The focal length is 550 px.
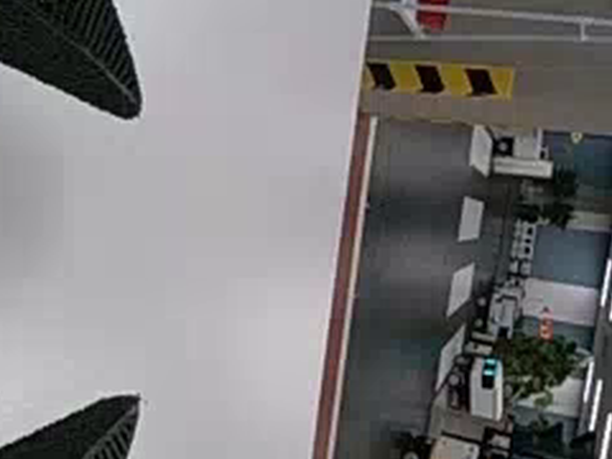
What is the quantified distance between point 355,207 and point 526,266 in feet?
36.80

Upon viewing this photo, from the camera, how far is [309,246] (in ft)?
1.56

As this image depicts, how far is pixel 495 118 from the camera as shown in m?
2.42

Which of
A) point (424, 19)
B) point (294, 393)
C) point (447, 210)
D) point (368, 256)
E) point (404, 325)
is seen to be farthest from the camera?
point (447, 210)

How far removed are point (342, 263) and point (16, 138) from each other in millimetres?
2890

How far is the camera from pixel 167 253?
309 millimetres

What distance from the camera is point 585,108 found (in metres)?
2.01

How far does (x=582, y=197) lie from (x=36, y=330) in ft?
45.80

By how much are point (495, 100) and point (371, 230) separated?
4.887 ft

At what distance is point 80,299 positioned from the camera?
259 millimetres

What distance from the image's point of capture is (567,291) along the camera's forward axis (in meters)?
12.63

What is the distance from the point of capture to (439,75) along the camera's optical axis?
6.664ft

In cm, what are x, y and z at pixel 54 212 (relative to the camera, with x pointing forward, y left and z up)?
(24.1, 10.4, 0.7)

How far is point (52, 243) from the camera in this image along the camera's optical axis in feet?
0.79

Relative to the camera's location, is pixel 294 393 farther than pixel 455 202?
No

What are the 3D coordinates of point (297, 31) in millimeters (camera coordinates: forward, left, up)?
(405, 5, 141)

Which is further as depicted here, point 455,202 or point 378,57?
point 455,202

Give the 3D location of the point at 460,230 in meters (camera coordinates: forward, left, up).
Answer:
(6.535, -1.870, -0.017)

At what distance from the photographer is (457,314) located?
7266mm

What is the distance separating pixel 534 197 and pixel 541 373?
221.97 inches

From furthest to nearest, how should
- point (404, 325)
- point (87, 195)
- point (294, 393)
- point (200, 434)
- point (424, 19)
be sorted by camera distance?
point (404, 325) > point (424, 19) > point (294, 393) > point (200, 434) > point (87, 195)

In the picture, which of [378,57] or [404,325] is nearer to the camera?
[378,57]

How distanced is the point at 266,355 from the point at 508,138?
29.668 feet
